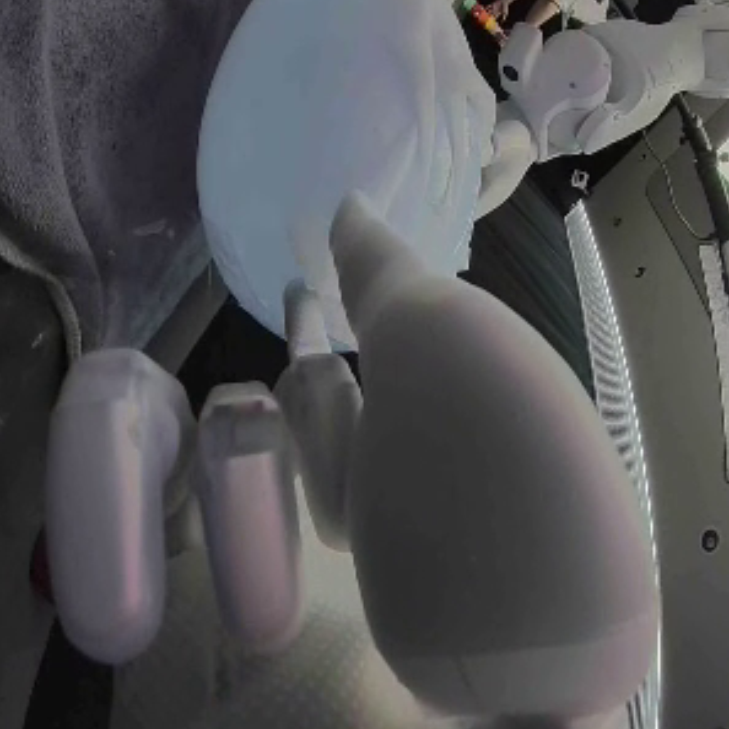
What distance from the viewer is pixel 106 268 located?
0.464 ft

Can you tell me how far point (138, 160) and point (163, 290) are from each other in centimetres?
10.6

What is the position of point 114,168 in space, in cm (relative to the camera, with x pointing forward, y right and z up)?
(11.5, -11.4, 6.9)

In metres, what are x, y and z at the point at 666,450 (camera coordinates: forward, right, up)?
(0.977, 1.225, -0.296)

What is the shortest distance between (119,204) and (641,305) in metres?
1.963

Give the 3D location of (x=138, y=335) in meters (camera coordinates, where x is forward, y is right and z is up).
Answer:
(0.213, -0.167, 0.016)

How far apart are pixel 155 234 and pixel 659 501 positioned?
1.579 meters

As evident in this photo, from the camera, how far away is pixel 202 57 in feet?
0.416

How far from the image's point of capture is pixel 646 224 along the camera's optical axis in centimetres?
140.7

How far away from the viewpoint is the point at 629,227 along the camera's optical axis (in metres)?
1.541

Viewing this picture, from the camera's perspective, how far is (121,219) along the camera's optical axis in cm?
13.7

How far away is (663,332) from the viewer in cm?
114.8

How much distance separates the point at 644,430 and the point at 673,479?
0.802 ft

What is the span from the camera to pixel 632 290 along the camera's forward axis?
1.408 m

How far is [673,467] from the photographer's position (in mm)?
920

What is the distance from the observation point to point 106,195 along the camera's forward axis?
0.387ft
